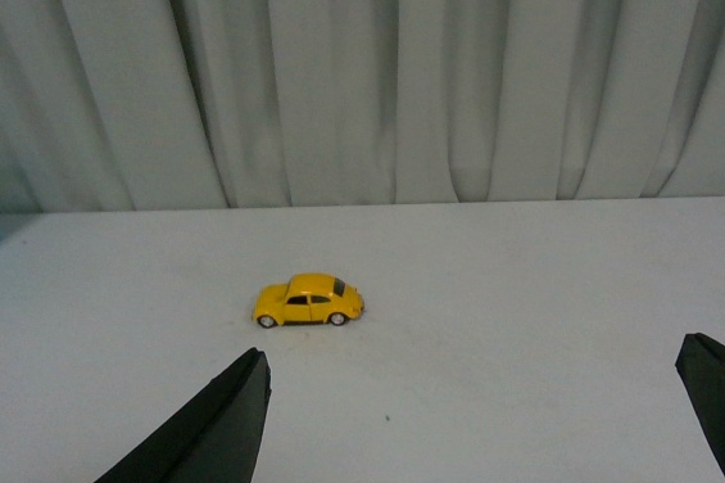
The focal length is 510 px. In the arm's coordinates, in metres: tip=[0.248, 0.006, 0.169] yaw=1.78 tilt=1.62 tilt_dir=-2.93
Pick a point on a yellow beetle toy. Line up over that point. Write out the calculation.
Yellow beetle toy: pixel (309, 301)
Where the gripper would land: below the picture
Gap right in the picture ~ -0.107 m
Gap up in the picture ~ 0.313 m
Picture right, in the arm's axes = (cos(yaw), sin(yaw)) = (cos(1.78), sin(1.78)) = (-0.208, 0.978)
Picture up, in the arm's axes = (-sin(yaw), cos(yaw)) = (-0.978, -0.208)
Move = gap right * picture right + gap up * picture up = -0.107 * (-0.208, 0.978) + 0.313 * (-0.978, -0.208) = (-0.284, -0.170) m
New position = tip + move = (0.248, 0.006) + (-0.284, -0.170) = (-0.036, -0.164) m
Distance to move = sqrt((-0.284)**2 + (-0.170)**2) = 0.331 m
Lined up to begin with (within 0.02 m)? 0.331 >= 0.02, so no
